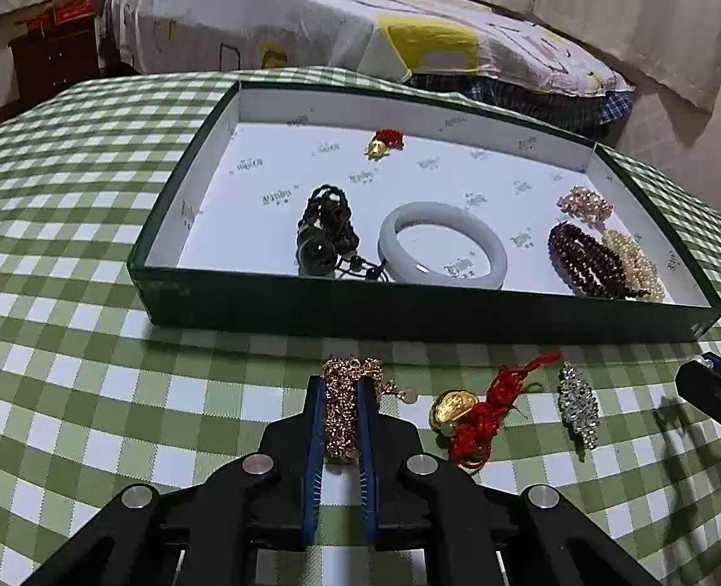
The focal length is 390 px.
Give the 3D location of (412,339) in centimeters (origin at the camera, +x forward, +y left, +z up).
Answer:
(16.5, -2.2, -2.0)

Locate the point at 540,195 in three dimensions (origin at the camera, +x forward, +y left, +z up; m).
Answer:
(0.278, -0.142, 0.077)

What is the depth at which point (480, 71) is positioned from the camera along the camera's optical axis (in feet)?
1.89

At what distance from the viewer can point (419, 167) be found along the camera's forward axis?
0.885ft

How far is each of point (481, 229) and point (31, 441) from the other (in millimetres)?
245

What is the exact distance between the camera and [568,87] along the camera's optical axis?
85.8cm

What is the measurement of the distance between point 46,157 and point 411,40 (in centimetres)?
47.7

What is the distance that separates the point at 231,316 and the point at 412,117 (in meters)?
0.23

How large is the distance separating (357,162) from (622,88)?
1.55 metres

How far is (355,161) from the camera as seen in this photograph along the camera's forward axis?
0.26 m

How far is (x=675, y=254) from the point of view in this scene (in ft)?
0.73

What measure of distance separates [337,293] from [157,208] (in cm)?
8.6

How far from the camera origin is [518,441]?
14.0cm

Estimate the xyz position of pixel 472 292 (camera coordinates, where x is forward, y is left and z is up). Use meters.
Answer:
(0.141, -0.041, 0.000)

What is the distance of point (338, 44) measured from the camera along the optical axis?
0.48 meters

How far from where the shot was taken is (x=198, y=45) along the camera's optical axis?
0.77 m

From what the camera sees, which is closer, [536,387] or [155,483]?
[155,483]

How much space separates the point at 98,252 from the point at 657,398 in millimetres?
313

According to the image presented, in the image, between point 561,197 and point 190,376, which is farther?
point 561,197

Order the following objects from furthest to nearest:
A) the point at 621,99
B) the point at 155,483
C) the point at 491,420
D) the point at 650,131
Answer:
1. the point at 650,131
2. the point at 621,99
3. the point at 491,420
4. the point at 155,483

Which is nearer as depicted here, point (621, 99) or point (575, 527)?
point (575, 527)

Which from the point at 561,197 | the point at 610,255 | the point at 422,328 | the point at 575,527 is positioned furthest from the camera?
the point at 561,197

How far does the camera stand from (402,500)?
0.229 ft
